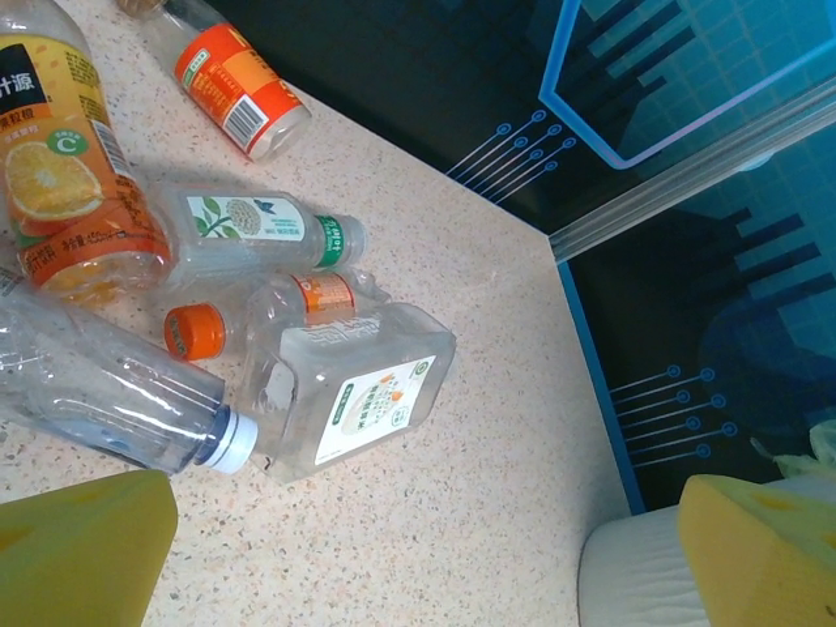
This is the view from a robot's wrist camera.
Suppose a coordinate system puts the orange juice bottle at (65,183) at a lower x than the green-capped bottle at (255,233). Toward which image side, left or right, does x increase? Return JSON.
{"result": "right"}

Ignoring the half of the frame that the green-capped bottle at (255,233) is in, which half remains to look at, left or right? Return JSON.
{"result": "right"}

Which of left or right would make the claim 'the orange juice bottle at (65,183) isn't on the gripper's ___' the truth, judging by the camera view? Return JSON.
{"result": "right"}

